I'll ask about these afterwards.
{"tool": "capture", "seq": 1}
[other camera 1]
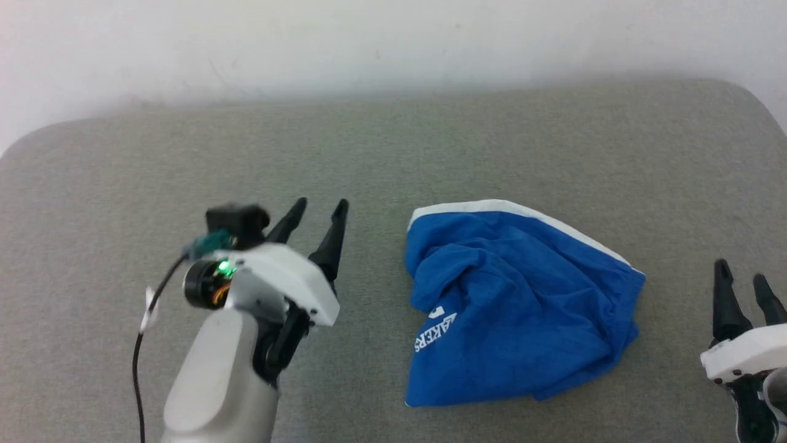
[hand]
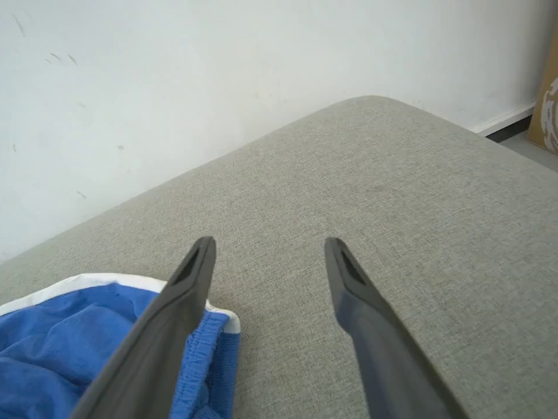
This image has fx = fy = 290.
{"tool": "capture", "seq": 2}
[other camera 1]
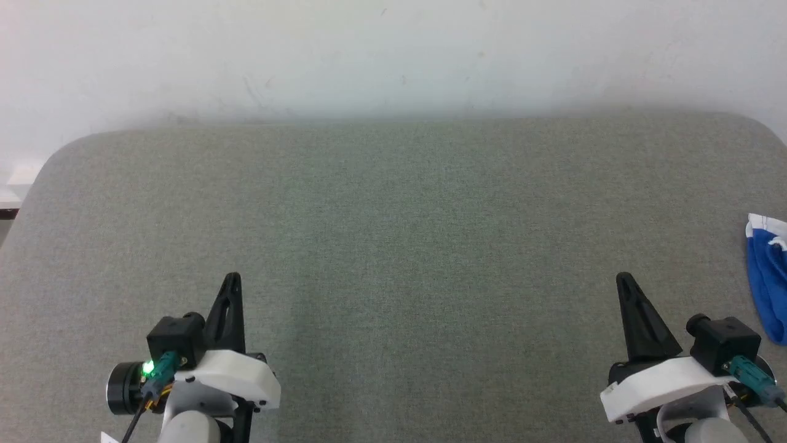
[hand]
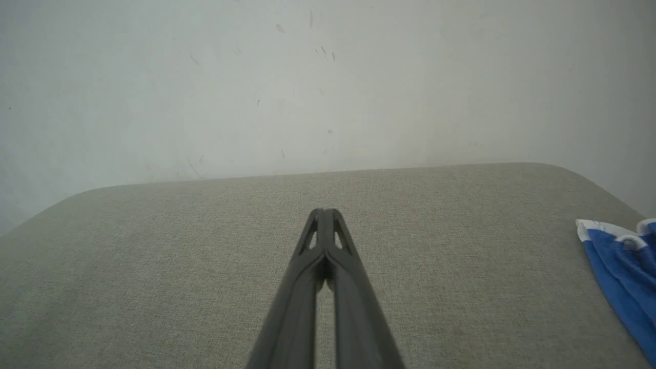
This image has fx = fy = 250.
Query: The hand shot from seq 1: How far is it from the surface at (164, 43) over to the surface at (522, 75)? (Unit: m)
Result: approximately 0.791 meters
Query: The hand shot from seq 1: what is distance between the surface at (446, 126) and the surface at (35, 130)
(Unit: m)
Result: approximately 0.615 meters
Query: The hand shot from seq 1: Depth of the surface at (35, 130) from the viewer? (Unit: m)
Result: approximately 0.458 meters
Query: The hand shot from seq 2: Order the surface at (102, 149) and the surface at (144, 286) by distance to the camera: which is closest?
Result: the surface at (144, 286)
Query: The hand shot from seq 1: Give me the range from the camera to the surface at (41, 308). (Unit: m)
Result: approximately 0.239 meters
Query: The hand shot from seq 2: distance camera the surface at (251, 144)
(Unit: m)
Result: approximately 0.622 meters
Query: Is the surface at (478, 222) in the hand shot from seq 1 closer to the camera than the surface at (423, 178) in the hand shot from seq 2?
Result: yes
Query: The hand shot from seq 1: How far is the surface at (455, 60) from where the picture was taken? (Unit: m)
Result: approximately 0.600 meters
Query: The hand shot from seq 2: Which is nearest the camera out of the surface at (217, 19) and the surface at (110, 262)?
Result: the surface at (110, 262)
